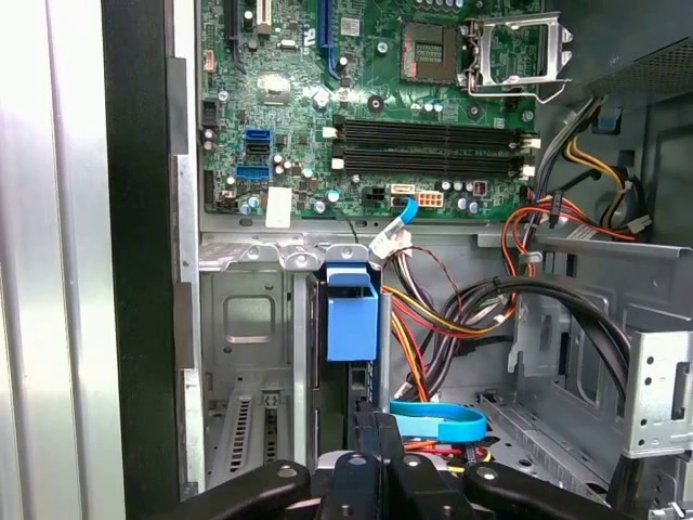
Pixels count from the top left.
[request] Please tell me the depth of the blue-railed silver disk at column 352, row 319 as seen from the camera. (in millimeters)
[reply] Approximately 174 millimeters
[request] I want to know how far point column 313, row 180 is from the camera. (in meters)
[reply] Approximately 0.301 meters
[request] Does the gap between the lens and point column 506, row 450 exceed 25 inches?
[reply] Nope
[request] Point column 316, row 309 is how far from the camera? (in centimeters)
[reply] Approximately 17.6 centimeters
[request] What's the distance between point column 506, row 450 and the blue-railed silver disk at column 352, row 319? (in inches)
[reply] Approximately 7.1 inches
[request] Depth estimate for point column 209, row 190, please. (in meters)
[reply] Approximately 0.291 meters
